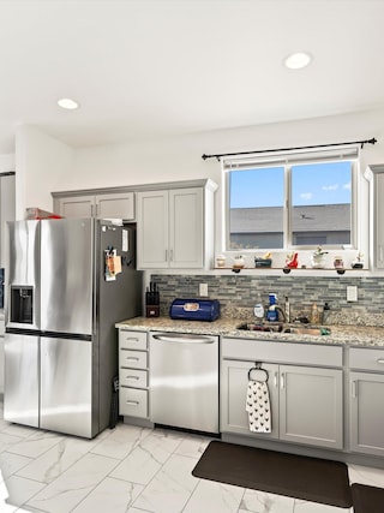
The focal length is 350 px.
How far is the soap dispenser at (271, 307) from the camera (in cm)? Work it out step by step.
Endpoints: (272, 292), (272, 322)
Actual span ≈ 25.8 cm
Apparent span = 322 − 292 = 30 px
Depth = focal length × actual span / apparent span = 350 × 25.8 / 30 = 301.0 cm
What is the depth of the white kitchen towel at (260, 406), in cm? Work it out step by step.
Endpoints: (256, 380), (259, 433)
Actual span ≈ 39.8 cm
Apparent span = √((259 − 256)² + (433 − 380)²) = 53 px
Depth = focal length × actual span / apparent span = 350 × 39.8 / 53 = 262.8 cm
